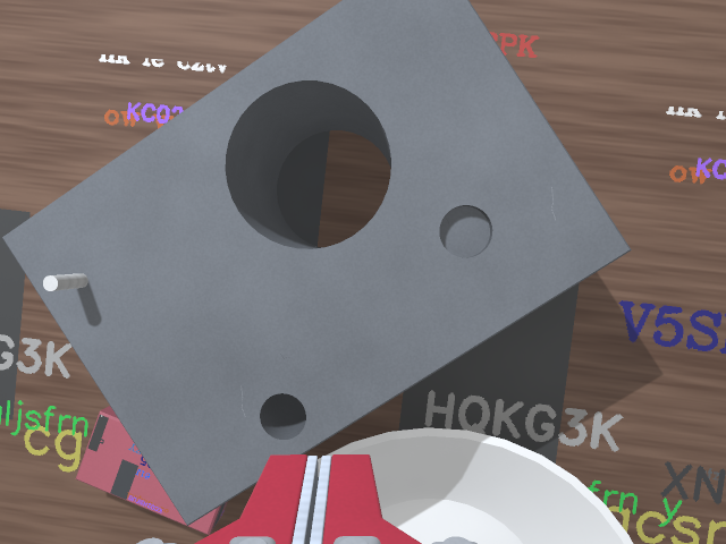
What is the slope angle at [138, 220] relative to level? 0°
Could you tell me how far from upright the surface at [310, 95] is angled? 0°
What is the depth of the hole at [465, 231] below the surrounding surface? 0.4cm
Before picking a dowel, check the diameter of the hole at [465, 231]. 1.5cm
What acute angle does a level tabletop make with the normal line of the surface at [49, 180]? 90°
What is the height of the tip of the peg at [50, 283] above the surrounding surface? 1.4cm
